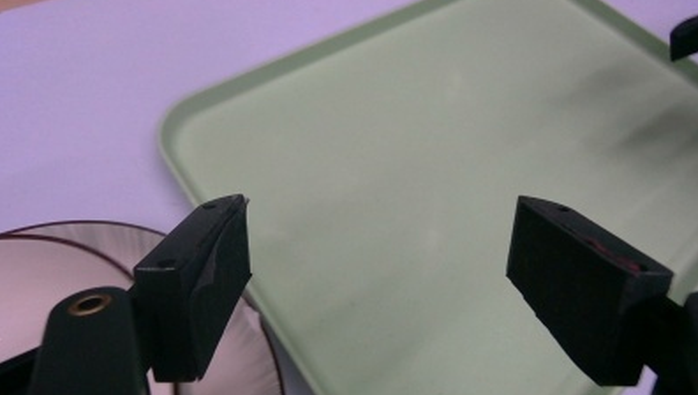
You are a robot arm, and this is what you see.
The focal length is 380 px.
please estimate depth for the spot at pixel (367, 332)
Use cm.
About 19.0 cm.
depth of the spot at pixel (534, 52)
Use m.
About 0.313 m.
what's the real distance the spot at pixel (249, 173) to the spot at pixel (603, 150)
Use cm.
About 24.3 cm.
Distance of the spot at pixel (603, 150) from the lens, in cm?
About 27.1 cm.
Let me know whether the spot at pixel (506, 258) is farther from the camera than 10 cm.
Yes.
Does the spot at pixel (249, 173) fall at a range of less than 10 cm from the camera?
No.
